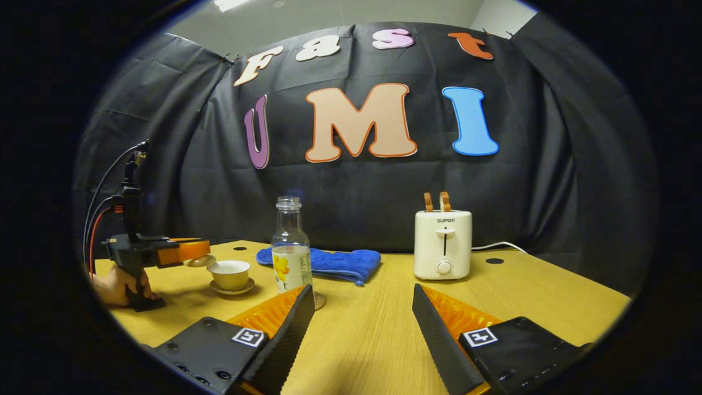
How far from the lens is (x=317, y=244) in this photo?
27.65 inches

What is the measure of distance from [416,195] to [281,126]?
594 mm

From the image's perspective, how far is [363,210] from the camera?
63.8 cm

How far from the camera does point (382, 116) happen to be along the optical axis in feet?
1.952

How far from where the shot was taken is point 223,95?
851 mm

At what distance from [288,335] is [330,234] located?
1.999 ft

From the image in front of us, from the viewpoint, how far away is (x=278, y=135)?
71.6cm

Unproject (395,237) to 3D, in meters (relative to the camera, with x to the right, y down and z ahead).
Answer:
(0.146, 0.149, 0.617)

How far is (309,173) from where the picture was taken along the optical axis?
0.684 metres

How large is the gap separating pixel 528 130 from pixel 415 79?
467 mm

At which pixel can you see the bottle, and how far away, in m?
(291,251), 0.278 m

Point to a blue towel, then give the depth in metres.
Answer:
(333, 264), 0.438 metres

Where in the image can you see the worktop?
(527, 291)

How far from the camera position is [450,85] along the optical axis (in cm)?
53.4

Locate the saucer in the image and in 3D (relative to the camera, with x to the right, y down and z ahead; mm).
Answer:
(233,289), at (-230, 194, 290)

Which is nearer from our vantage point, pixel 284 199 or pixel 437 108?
pixel 284 199

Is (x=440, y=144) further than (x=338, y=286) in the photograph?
Yes

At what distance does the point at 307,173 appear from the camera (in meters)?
0.686

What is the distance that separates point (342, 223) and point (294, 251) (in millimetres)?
389

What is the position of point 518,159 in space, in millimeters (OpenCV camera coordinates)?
(550, -150, 470)

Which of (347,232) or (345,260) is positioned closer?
(345,260)

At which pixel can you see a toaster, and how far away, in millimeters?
(443,244), 353 millimeters
